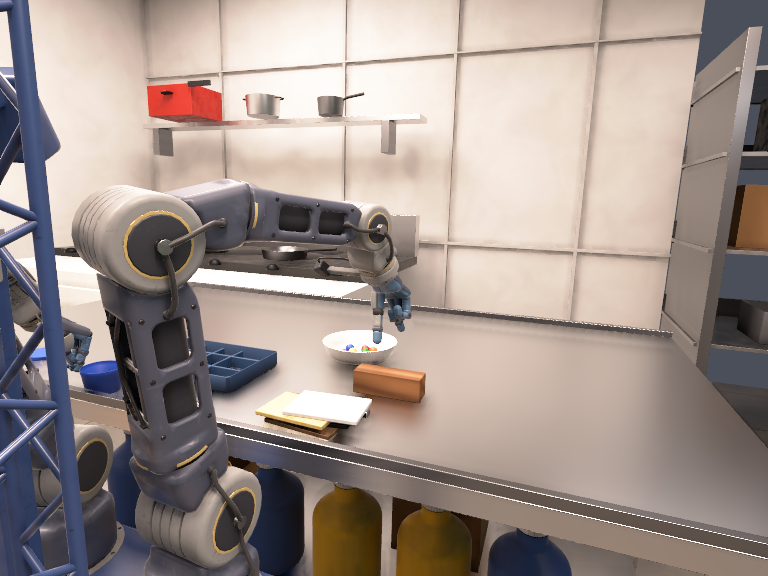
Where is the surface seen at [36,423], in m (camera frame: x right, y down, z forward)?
(-0.185, 0.072, 0.248)

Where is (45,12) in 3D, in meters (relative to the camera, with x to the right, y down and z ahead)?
(-2.549, -2.075, 3.501)

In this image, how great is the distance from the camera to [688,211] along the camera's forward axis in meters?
2.63

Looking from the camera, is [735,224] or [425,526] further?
[735,224]

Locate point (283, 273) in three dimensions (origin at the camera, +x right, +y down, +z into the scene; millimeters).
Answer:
(-601, -87, 2780)

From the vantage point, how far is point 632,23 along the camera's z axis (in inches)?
119.58

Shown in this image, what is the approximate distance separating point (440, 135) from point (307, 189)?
123.4cm

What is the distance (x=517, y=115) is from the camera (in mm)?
3366

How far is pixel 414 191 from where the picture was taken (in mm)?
3718

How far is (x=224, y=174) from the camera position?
4266mm

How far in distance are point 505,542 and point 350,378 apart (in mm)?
517

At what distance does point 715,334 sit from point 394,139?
7.701 ft

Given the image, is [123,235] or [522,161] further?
[522,161]

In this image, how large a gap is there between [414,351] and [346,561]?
1.743ft

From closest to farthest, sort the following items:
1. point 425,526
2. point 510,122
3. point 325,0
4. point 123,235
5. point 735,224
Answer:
point 123,235 → point 425,526 → point 735,224 → point 510,122 → point 325,0

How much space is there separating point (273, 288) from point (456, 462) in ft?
6.05

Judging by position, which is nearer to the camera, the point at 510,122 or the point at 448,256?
the point at 510,122

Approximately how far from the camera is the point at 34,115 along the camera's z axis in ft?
0.76

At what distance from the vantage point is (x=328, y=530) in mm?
1124

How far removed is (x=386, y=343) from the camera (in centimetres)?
117.5

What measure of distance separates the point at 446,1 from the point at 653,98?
1603 millimetres

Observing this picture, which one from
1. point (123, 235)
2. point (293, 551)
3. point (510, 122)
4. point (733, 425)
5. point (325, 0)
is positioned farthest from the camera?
point (325, 0)

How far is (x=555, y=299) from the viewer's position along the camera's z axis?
3488 millimetres
